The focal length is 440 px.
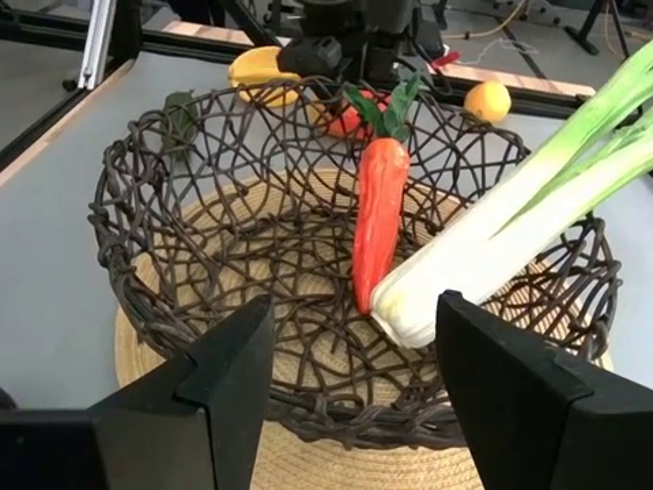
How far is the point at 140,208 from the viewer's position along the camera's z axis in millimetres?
283

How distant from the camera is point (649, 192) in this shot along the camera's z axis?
0.536 m

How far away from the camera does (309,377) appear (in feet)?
0.940

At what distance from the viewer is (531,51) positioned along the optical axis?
3517 millimetres

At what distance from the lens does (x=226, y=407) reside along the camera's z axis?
0.222 feet

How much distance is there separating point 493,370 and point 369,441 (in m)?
0.137

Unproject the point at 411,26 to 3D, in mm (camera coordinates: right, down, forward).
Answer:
(112, -288, 578)

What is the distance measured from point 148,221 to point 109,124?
0.254m

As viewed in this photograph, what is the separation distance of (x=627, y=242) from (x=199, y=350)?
50.7cm

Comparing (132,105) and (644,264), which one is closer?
(644,264)

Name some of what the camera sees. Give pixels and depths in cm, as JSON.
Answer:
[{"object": "carrot", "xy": [378, 219], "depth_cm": 31.3}, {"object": "leek", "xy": [543, 192], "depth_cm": 28.4}]

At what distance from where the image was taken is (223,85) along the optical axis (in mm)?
585

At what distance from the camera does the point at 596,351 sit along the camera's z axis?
20.3cm

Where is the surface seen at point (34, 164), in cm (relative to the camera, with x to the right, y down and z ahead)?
(-28.2, -7.8, 41.9)

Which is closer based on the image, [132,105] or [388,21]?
[388,21]

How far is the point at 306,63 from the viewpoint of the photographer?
1.296 ft

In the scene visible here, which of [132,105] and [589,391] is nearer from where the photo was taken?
[589,391]

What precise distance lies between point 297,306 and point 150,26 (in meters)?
0.581
